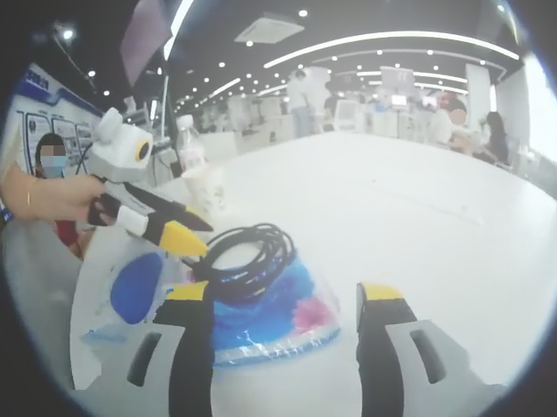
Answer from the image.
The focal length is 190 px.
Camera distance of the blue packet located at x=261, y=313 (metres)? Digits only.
0.13

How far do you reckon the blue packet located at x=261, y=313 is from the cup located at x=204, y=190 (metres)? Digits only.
0.20

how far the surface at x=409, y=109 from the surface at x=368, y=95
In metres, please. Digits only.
2.09

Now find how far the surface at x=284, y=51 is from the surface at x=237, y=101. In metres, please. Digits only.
1.86

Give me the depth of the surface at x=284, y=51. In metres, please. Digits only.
3.33

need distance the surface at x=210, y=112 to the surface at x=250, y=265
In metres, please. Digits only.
5.14

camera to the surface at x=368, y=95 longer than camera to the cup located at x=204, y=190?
Yes

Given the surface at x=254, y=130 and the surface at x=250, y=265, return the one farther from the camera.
surface at x=254, y=130

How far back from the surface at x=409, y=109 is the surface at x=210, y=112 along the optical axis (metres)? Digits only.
2.09

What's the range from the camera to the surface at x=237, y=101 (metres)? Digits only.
4.33

